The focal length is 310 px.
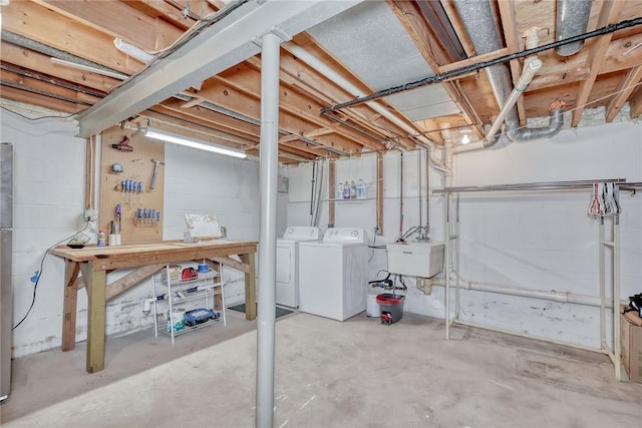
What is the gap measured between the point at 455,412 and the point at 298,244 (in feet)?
9.29

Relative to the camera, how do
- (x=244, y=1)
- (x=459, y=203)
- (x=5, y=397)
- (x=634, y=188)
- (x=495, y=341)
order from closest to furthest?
1. (x=244, y=1)
2. (x=5, y=397)
3. (x=634, y=188)
4. (x=495, y=341)
5. (x=459, y=203)

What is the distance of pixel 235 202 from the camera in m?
4.70

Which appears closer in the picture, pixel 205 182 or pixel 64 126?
pixel 64 126

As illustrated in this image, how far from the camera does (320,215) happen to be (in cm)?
518

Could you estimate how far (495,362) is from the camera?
9.15 feet

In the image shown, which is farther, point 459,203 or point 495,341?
point 459,203

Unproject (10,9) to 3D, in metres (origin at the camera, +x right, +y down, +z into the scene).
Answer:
(-1.69, -1.11, 1.67)

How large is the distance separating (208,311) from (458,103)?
3497mm

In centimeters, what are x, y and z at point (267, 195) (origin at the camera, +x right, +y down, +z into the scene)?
(-26, -9, 151)

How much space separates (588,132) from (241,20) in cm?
356

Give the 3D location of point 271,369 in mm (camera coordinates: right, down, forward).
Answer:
(-240, 752, 1488)

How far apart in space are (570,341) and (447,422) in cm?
222

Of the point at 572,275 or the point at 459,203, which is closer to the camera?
the point at 572,275

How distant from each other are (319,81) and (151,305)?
3.16 m

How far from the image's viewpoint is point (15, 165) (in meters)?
2.75

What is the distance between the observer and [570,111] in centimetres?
313

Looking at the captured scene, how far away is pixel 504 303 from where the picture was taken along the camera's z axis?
141 inches

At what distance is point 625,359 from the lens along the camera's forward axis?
2.60m

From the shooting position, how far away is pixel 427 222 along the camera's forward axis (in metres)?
4.15

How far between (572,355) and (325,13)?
364cm

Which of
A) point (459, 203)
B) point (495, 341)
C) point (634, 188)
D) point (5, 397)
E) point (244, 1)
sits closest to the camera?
point (244, 1)

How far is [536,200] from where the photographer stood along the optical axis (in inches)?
134
